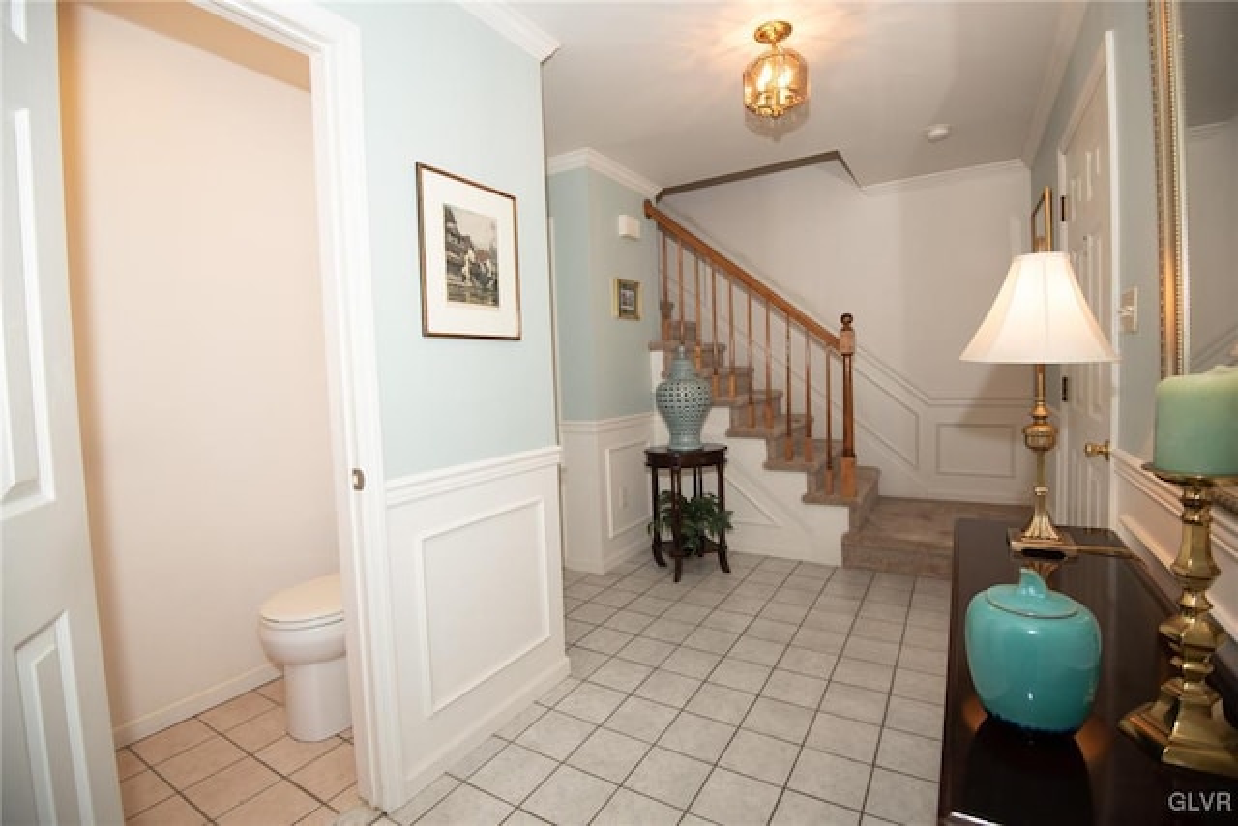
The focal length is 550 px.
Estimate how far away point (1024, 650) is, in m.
0.72
